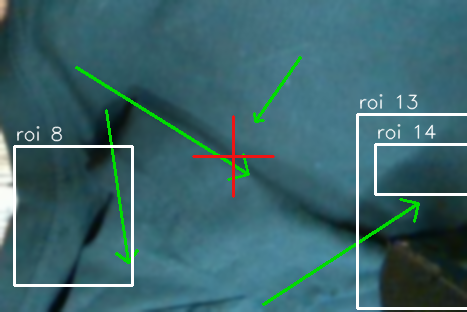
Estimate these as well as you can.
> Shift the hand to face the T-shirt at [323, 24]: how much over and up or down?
7.6 cm to the right; 0.5 cm up
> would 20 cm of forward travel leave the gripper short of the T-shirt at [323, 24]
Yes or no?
no
